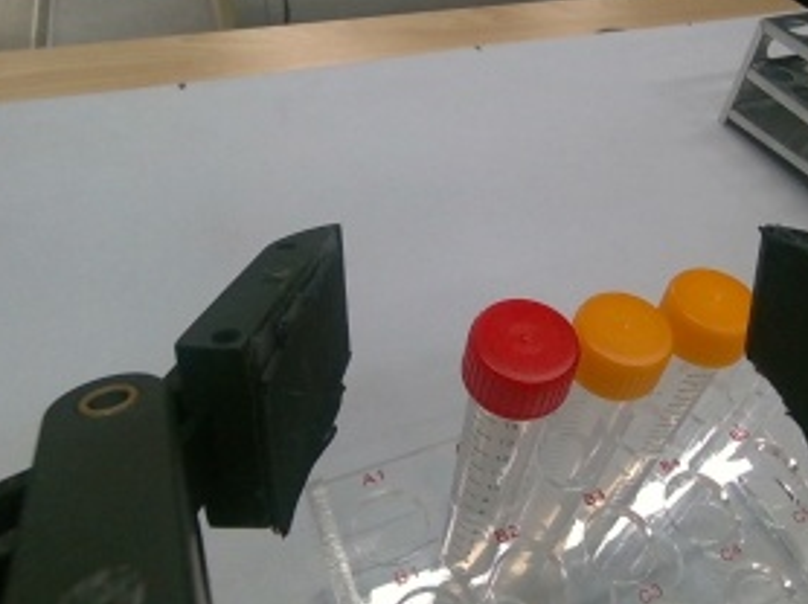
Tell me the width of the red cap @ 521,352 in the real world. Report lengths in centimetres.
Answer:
1.9 centimetres
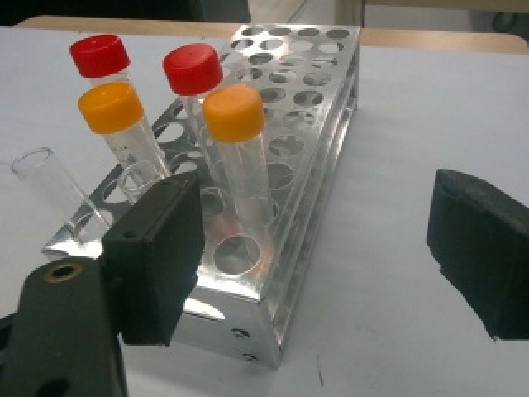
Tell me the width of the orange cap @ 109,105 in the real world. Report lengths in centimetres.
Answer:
1.9 centimetres
